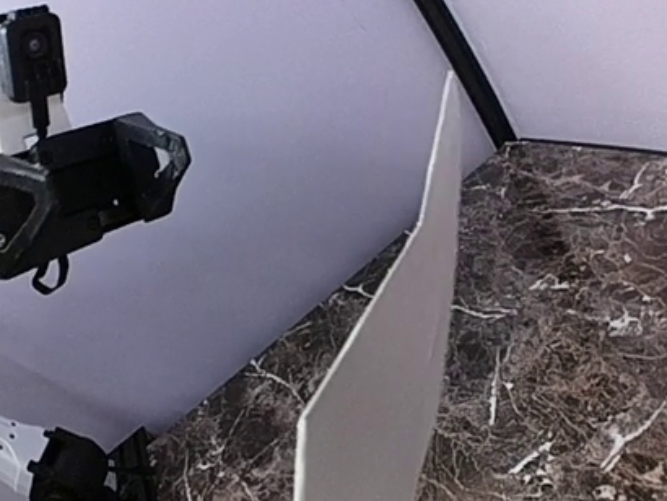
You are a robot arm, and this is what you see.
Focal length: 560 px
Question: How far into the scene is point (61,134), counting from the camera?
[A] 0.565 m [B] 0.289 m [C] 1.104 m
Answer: B

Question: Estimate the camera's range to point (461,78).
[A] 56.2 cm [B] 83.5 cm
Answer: B

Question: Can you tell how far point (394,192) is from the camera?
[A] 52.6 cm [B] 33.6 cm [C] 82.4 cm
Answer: C

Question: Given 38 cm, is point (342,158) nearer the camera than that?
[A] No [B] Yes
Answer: A

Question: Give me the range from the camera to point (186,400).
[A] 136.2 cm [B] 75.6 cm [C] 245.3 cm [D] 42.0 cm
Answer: B

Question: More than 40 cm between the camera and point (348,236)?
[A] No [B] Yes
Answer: B

